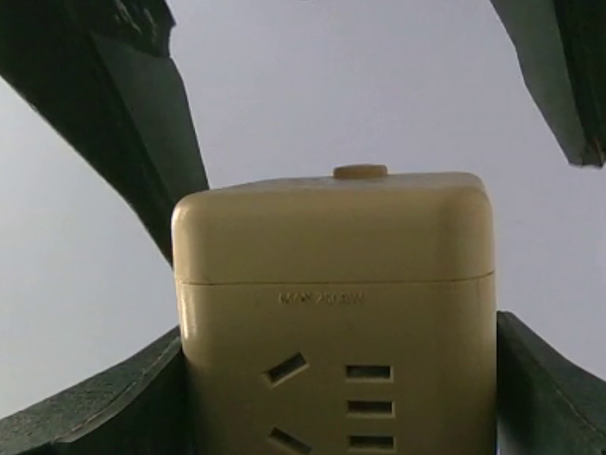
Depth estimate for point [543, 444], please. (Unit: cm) Looks like 9.2 centimeters.
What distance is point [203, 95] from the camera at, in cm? Its depth is about 81.7 centimeters.
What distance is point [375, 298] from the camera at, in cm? About 10.0 centimeters from the camera.
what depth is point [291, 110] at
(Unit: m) It's 0.765 meters away.
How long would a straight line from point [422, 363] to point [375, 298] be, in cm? Just about 1.3 centimeters.
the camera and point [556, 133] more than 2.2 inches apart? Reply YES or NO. YES
